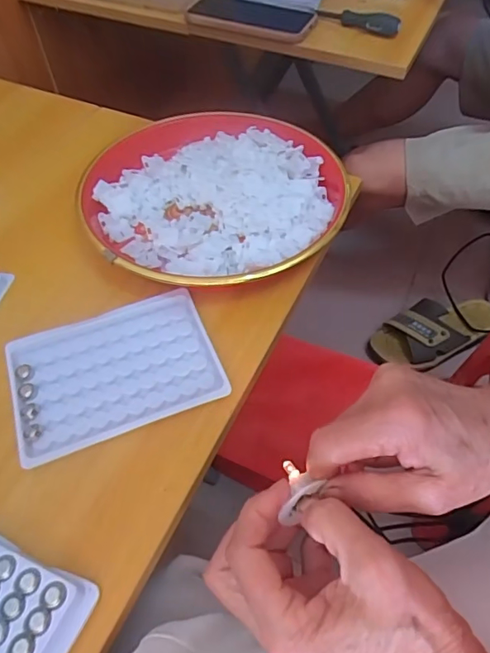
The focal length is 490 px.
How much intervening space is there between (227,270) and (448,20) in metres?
0.884

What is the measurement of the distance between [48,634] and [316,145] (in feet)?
1.299

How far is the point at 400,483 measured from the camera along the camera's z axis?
23.6 cm

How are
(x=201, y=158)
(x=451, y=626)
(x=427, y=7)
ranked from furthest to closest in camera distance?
(x=427, y=7)
(x=201, y=158)
(x=451, y=626)

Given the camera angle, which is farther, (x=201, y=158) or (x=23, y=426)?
(x=201, y=158)

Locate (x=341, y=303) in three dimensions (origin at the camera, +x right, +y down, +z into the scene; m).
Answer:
(0.201, -0.048, 1.016)

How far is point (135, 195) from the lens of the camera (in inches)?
16.39

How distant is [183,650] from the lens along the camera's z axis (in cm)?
24.8

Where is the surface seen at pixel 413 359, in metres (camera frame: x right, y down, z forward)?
(0.302, 0.058, 0.874)

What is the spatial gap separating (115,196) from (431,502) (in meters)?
0.327

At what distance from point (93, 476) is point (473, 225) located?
0.930 meters

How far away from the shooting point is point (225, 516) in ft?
2.585

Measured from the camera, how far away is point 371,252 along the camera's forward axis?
102.0 cm

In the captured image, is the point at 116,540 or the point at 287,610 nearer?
the point at 287,610

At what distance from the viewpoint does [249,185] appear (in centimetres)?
41.4

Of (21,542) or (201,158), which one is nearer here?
(21,542)

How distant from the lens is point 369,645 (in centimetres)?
20.0

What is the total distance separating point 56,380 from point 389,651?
24.2cm

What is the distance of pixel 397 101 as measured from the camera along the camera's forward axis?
106.7cm

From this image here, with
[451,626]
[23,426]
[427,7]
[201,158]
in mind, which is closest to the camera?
[451,626]

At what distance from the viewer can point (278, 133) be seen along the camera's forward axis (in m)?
0.463

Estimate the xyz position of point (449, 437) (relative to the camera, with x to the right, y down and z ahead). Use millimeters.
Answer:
(96, 52, 230)

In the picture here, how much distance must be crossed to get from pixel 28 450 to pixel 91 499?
0.049m
